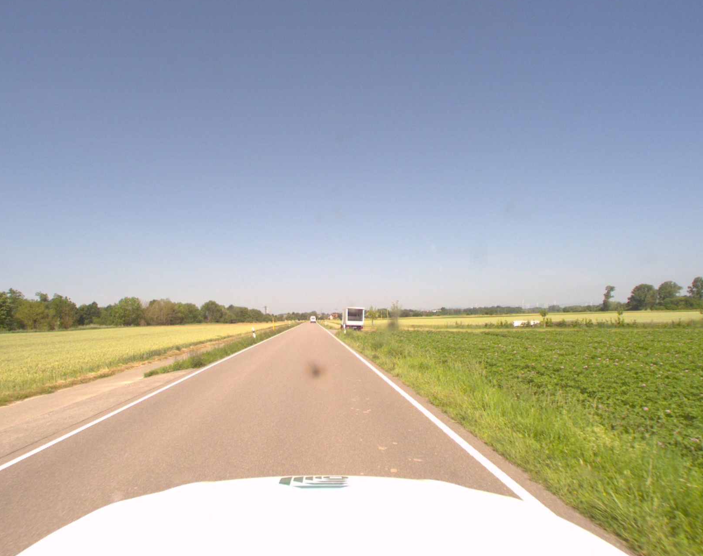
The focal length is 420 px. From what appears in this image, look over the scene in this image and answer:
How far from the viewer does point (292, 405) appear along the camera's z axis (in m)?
7.04

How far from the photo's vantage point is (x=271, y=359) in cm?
1537

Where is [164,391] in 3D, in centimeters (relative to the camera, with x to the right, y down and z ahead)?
(-434, 256, 921)

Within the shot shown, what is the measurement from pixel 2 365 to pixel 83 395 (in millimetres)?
10838

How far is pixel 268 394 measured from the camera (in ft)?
26.6

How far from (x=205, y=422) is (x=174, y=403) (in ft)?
6.31

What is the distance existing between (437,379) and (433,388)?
1402 millimetres

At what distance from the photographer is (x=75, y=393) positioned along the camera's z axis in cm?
1082

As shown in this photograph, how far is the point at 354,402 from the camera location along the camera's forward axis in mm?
7366

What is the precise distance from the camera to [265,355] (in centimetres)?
1725

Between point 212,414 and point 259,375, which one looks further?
point 259,375

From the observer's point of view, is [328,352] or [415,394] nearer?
[415,394]

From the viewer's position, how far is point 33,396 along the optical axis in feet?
35.0

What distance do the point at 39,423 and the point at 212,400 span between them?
307cm

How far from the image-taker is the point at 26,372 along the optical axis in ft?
46.6

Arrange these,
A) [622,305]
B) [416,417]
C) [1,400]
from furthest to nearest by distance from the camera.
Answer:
1. [622,305]
2. [1,400]
3. [416,417]

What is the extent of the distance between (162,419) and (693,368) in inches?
563

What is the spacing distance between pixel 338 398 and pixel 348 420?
1.68m

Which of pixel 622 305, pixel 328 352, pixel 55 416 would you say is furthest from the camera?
pixel 622 305

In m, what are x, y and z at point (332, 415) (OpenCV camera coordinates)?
(-0.32, 2.13, 6.49)

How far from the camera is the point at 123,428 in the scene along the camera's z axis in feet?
19.2

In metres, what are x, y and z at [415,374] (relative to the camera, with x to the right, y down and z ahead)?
(1.41, 2.19, 9.78)

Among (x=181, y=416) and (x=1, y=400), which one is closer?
(x=181, y=416)
